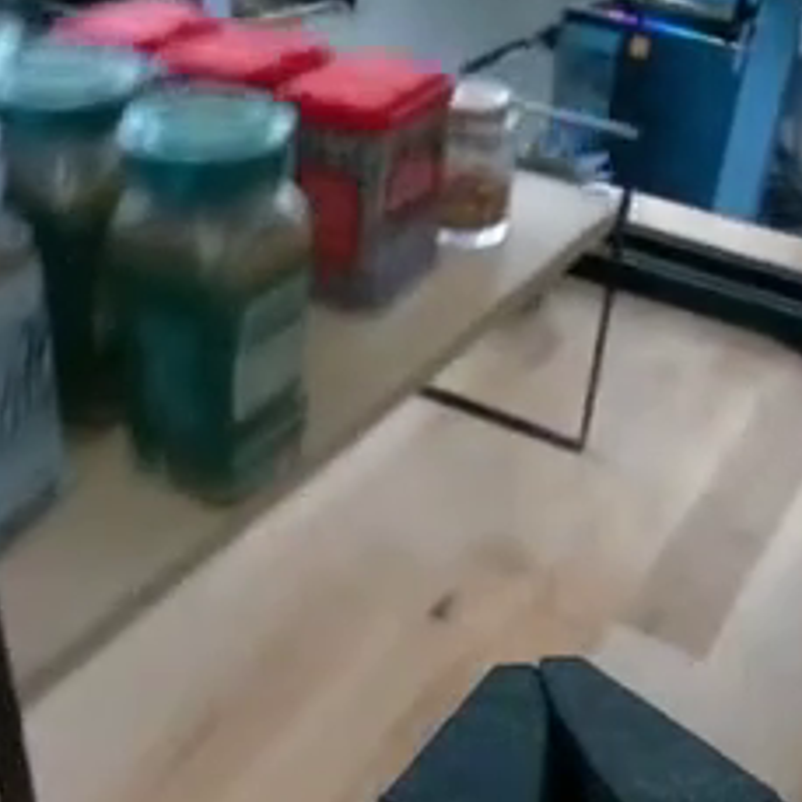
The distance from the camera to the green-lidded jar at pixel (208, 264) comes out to 11 inches.
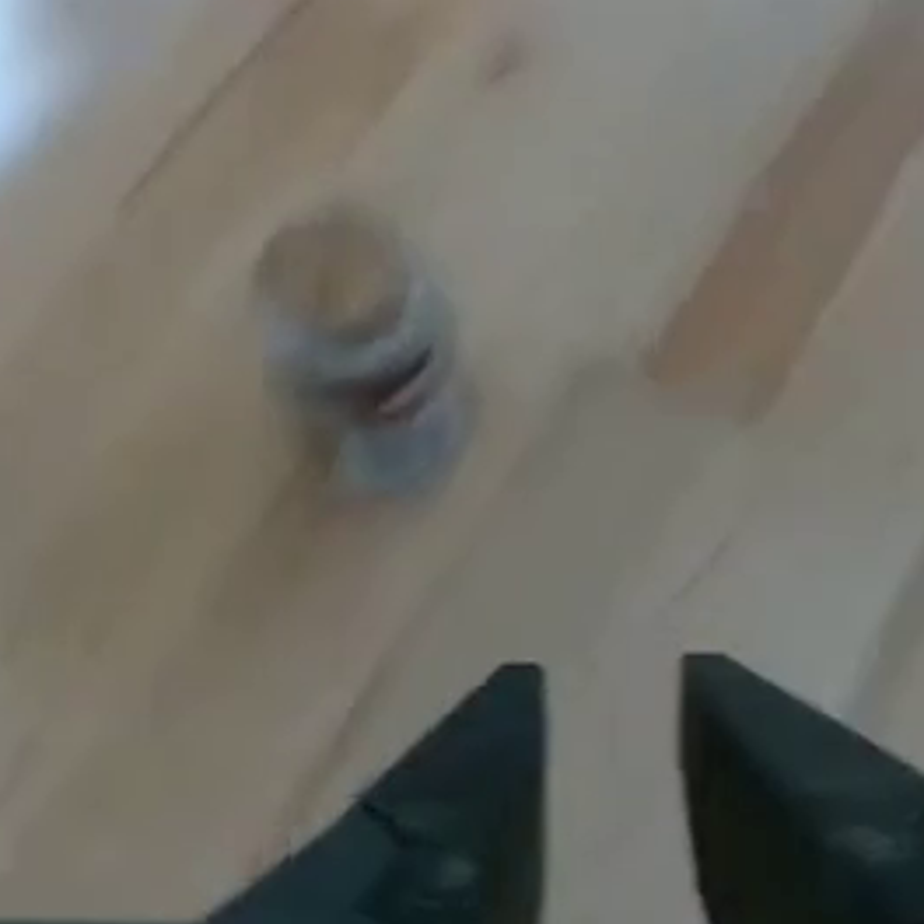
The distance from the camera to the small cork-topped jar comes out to 8 inches.
